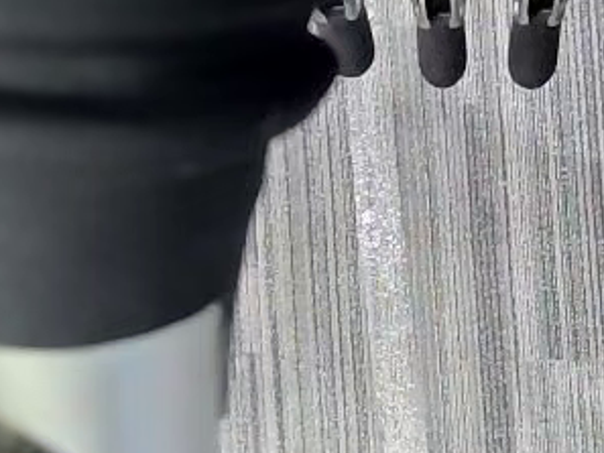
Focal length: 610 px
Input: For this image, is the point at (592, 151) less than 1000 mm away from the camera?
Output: Yes
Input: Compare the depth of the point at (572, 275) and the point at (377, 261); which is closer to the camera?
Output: The point at (572, 275)
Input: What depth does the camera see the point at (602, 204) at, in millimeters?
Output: About 557 mm
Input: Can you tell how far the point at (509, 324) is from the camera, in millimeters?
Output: About 612 mm
